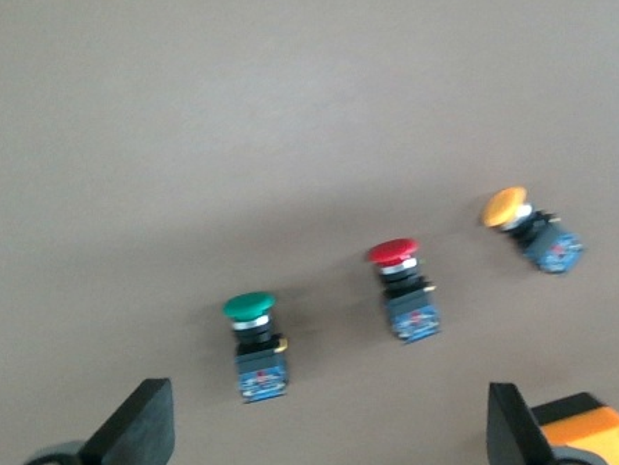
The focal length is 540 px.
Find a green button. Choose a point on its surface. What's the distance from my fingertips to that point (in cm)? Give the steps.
Where the fingertips would meet: pixel (335, 396), depth: about 16.4 cm
Green button: pixel (243, 308), depth: about 41.0 cm
Ahead = object depth - fingertip depth = 41.0 - 16.4 = 24.6 cm
Right of the fingertips: about -8.7 cm
Down from the fingertips: about 2.3 cm
Total distance = sqrt(ahead^2 + right^2 + down^2) = sqrt(24.6^2 + (-8.7)^2 + 2.3^2) = 26.2 cm
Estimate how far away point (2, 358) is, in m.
0.41
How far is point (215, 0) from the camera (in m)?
0.41
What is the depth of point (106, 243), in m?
0.41
